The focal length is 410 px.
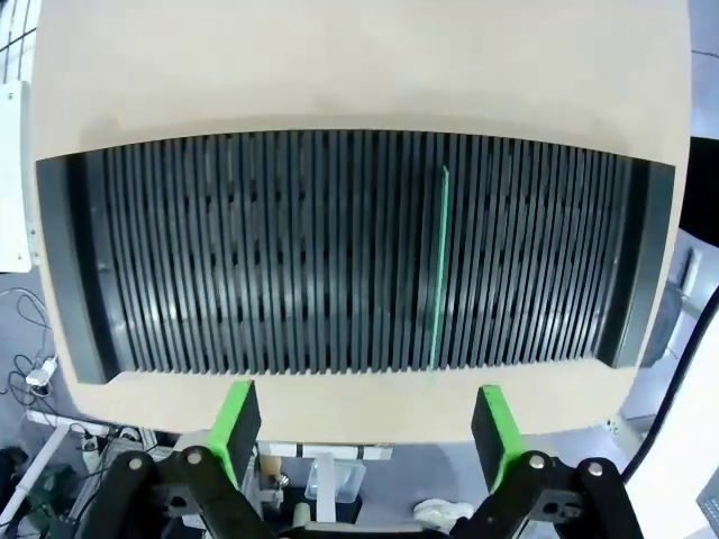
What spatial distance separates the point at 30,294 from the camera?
1176 millimetres

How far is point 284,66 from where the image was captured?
247 mm

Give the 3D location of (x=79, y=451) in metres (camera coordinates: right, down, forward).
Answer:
(-1.314, 0.805, 1.432)

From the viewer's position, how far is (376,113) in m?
0.263

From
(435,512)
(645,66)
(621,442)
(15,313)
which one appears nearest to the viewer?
(645,66)

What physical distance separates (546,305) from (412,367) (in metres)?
0.118

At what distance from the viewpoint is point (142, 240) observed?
257mm

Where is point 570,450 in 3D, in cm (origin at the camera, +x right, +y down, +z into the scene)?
(102.1, 82.7, 164.2)

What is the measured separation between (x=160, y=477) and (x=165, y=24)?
290 millimetres

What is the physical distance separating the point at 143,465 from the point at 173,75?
0.860 ft

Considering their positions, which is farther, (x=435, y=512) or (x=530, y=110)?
(x=435, y=512)

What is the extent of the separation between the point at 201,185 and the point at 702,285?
2048 mm

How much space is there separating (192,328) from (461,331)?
0.672ft

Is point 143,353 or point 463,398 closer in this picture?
point 143,353

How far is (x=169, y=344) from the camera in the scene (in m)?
0.285

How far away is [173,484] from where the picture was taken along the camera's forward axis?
0.273 ft

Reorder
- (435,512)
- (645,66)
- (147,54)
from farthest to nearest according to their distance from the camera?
(435,512) > (645,66) > (147,54)

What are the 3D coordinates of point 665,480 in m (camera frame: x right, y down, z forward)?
(0.505, 0.330, 0.462)

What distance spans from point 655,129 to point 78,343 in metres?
0.519

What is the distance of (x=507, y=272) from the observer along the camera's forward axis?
28.5 centimetres

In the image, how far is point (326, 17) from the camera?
23.7 centimetres

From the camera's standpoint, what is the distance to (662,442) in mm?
424

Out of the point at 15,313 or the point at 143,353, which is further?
the point at 15,313
